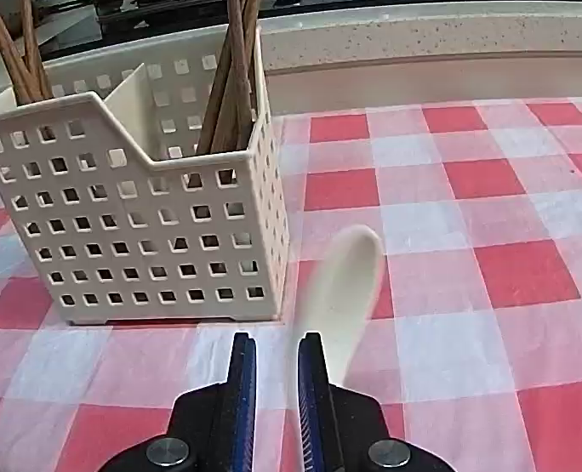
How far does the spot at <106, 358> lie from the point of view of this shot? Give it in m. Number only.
0.288
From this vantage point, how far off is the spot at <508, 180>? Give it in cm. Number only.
38.2
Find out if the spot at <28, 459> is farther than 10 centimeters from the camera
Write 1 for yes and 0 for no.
1
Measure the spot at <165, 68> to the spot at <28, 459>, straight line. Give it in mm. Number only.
231
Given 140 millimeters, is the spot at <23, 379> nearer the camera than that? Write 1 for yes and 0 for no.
0
